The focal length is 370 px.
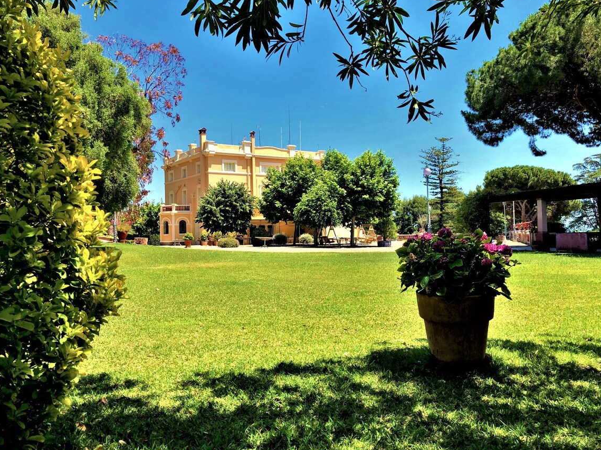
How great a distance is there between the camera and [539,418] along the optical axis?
265cm

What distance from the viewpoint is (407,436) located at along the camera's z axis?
7.98ft

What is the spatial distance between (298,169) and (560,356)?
3264 centimetres

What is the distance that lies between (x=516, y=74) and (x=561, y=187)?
6719mm

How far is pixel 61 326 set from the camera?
1.91 metres

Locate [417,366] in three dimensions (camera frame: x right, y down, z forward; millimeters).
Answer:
(1168, 1410, 3636)

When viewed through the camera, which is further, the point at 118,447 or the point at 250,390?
the point at 250,390

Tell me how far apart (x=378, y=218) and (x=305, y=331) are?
86.2 ft

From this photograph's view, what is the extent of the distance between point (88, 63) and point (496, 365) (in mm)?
21229

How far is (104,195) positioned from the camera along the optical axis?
19443 mm

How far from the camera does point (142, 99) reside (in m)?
20.2

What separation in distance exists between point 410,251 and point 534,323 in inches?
124

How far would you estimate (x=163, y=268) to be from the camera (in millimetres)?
13876

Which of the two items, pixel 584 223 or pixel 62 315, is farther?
pixel 584 223

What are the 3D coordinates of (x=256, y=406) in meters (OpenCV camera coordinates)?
(-0.35, 1.42, 2.89)

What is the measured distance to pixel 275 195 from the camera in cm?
3473

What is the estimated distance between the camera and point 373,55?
9.42 ft

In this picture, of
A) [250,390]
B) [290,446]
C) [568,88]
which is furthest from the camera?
[568,88]

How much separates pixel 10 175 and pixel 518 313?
683 cm

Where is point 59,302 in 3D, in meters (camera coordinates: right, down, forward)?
(-1.21, 0.39, 1.87)

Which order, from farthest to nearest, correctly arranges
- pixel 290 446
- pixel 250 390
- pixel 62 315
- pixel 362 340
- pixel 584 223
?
pixel 584 223 > pixel 362 340 > pixel 250 390 > pixel 290 446 > pixel 62 315

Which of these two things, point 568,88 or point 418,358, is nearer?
point 418,358

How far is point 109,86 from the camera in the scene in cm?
1878
